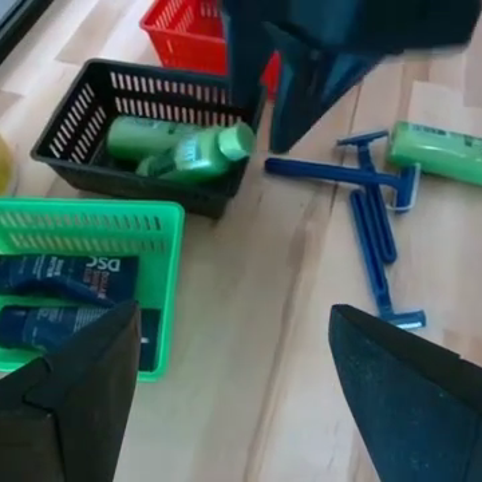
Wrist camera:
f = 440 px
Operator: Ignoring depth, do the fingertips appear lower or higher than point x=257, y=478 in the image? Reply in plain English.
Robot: In the image, the fingertips appear higher than point x=257, y=478.
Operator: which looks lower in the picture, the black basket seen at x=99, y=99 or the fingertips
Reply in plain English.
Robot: In the picture, the fingertips appear lower than the black basket seen at x=99, y=99.
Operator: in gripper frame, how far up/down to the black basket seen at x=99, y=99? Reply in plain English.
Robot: The gripper should go 5 cm up.
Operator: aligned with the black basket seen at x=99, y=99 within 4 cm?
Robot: no
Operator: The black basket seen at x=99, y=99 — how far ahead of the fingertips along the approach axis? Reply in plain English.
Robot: Approximately 30 cm.
